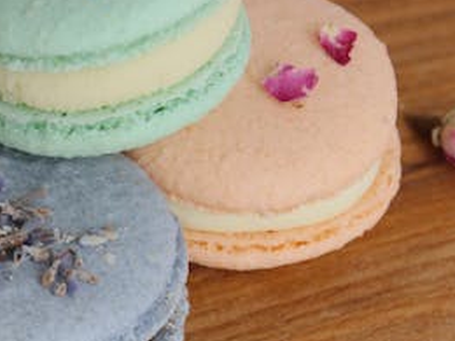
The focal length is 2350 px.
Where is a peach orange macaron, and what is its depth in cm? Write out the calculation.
Position in the image: (287, 139)
Endpoints: (221, 264), (354, 16)
Size in pixels = √((354 − 221)² + (264 − 16)²) = 281 px
Real size ≈ 4.2 cm
Depth = focal length × real size / size in pixels = 2350 × 4.2 / 281 = 35.1 cm
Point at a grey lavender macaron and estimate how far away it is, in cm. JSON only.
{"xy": [9, 285], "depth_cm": 32.0}
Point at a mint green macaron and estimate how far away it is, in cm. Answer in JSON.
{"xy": [93, 14], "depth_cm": 32.9}
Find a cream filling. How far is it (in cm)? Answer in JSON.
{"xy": [112, 74], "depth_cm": 33.4}
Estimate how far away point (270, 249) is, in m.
0.35
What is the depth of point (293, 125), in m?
0.35
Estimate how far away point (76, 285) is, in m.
0.32
